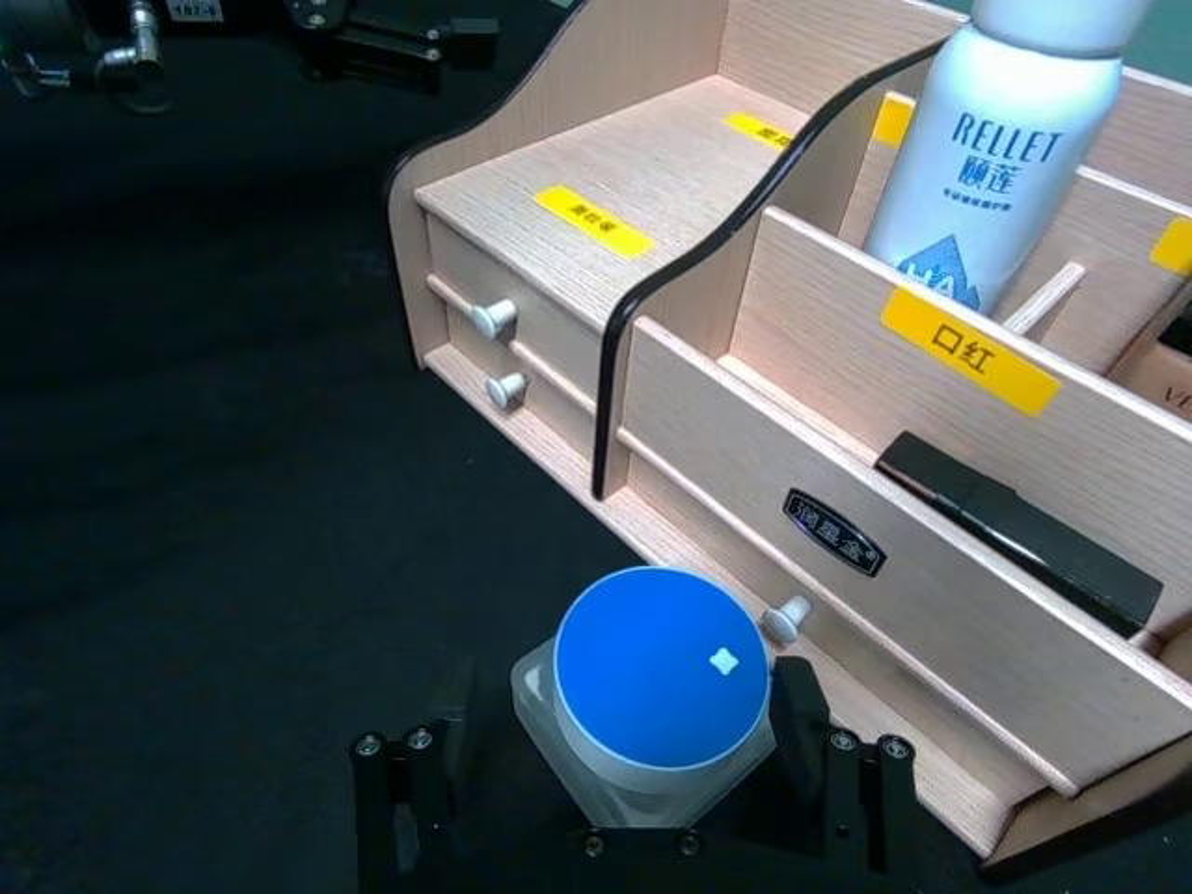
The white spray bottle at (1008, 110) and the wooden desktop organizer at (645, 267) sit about 109 mm from each other.
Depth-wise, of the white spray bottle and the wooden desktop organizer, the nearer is the white spray bottle.
